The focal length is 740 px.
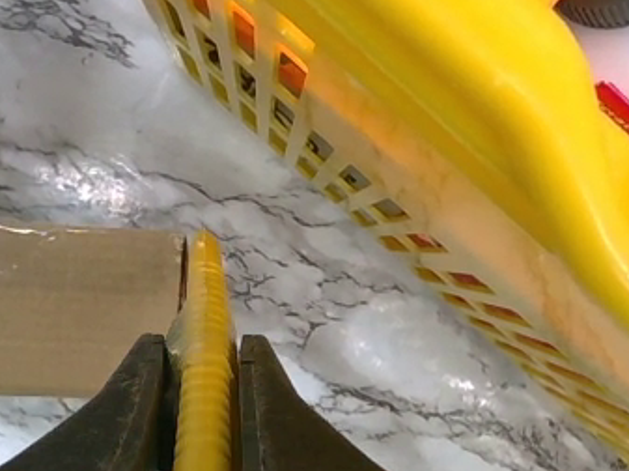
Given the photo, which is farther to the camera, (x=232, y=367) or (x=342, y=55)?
(x=232, y=367)

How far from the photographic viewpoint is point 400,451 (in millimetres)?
320

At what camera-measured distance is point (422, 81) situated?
8.2 centimetres

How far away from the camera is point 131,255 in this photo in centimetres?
20.7

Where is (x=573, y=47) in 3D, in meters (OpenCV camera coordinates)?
(0.026, -0.019, 0.078)

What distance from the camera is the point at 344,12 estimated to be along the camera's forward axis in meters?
0.081

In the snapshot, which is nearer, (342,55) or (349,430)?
(342,55)

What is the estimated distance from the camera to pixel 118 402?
0.104 m

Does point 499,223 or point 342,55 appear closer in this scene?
point 342,55

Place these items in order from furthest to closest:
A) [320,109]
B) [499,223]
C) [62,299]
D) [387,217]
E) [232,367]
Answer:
[387,217], [62,299], [320,109], [499,223], [232,367]

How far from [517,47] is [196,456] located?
0.217 ft

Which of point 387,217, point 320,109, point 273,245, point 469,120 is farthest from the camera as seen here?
point 273,245

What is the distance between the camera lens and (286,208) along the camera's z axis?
31.8cm

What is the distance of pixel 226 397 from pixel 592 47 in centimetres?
13.4

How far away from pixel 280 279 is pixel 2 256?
5.34 inches

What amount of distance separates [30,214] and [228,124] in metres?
0.092

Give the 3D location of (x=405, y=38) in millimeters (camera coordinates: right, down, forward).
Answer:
(9, -20, 78)

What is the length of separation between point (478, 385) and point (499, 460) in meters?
0.034

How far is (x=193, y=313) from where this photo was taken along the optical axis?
0.145m

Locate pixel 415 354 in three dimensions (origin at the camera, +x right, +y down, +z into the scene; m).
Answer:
(0.043, 0.052, 0.324)

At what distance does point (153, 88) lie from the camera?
0.311 meters

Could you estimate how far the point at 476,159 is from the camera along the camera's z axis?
90mm
